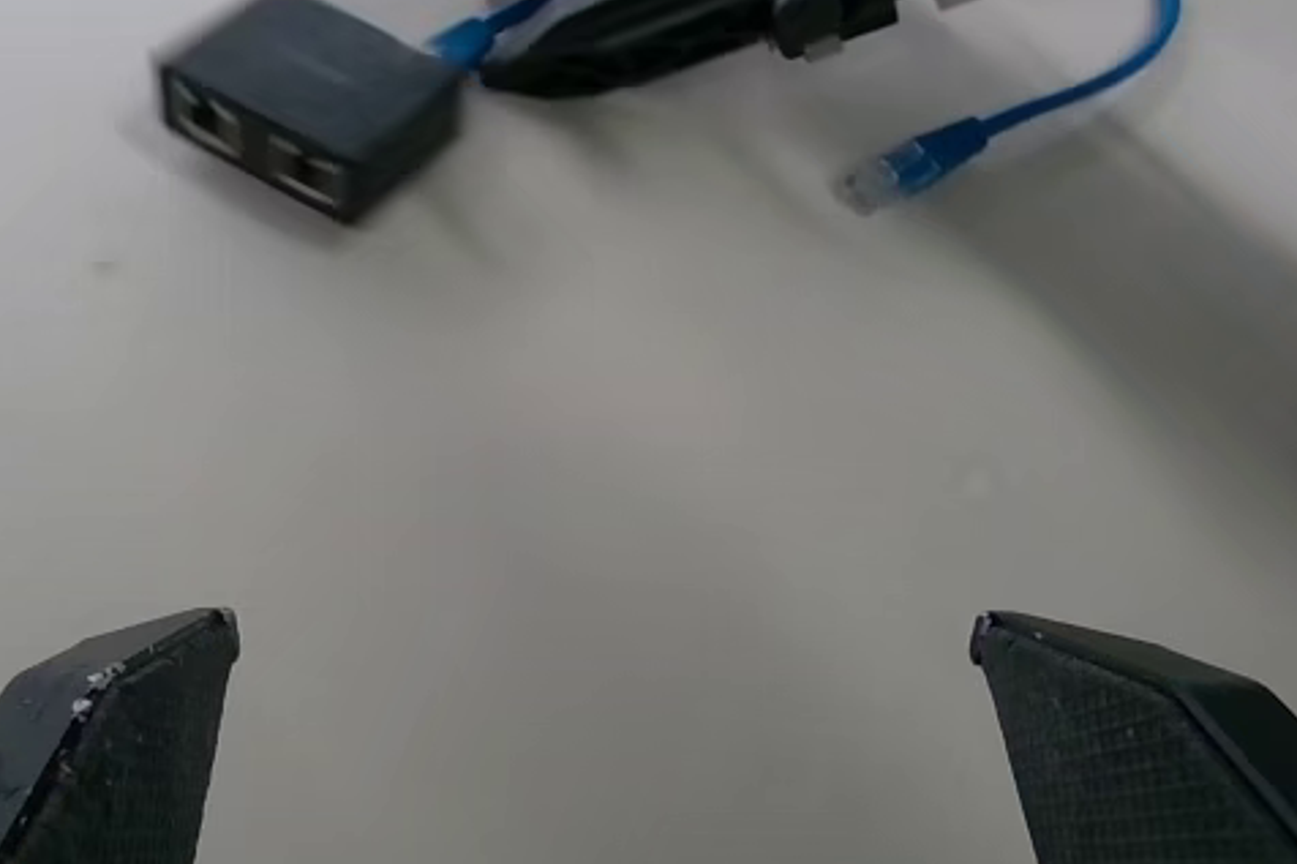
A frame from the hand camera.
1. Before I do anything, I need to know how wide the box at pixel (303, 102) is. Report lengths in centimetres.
5.5 centimetres
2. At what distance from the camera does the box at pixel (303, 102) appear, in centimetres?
22.0 centimetres
